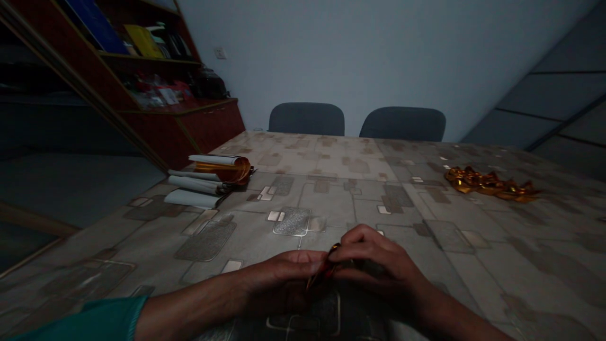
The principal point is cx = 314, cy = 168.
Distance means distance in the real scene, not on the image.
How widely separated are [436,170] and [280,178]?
50.5 centimetres

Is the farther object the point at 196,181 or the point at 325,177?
the point at 325,177

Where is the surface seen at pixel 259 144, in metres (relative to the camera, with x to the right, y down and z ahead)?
(-0.229, -0.134, 0.624)

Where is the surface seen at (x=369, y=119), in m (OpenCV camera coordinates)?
(0.267, -0.319, 0.729)

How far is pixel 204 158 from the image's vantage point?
382 millimetres

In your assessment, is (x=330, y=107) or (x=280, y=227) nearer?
(x=280, y=227)

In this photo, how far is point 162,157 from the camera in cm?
118.3

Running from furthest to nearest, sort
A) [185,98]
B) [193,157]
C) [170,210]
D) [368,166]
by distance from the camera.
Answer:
[185,98]
[368,166]
[193,157]
[170,210]

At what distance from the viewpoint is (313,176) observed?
1.443 feet

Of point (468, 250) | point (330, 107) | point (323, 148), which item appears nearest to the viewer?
point (468, 250)

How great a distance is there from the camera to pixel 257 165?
1.581ft

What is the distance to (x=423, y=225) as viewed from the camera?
0.309m

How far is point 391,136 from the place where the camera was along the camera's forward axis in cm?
73.9

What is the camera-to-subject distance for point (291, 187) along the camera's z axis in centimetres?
39.4

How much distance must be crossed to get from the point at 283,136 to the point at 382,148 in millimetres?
451

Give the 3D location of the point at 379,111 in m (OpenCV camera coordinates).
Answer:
(0.305, -0.354, 0.700)

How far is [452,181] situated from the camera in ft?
1.395

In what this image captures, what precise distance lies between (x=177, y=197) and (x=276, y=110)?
2.172ft

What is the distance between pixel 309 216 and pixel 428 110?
82.6 centimetres

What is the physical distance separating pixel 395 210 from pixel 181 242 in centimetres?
42.8

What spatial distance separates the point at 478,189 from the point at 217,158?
69.1 centimetres

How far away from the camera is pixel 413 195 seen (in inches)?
15.17
